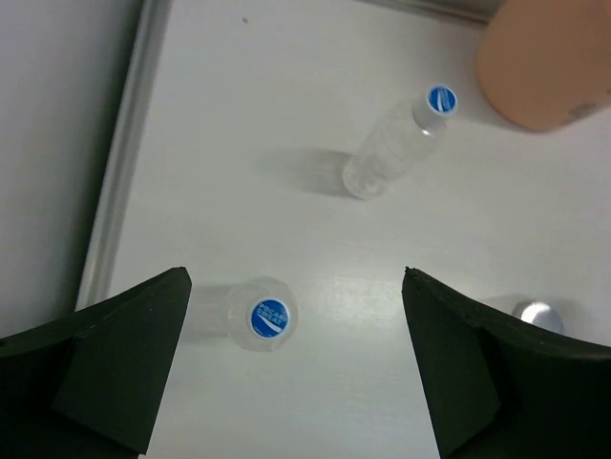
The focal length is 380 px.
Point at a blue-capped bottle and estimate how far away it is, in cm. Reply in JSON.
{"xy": [406, 134], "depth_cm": 34.9}
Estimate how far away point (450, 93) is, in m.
0.318
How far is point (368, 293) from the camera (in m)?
0.484
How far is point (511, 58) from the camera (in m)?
0.504
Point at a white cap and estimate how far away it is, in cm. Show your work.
Position in the image: (437, 104)
Edge pixels: (424, 96), (446, 118)
Size in pixels = √((446 - 424)² + (118 - 96)²) = 31 px
Real size ≈ 2.7 cm
Distance from the camera = focal length · real size / size in pixels = 380 · 2.7 / 31 = 33.1 cm
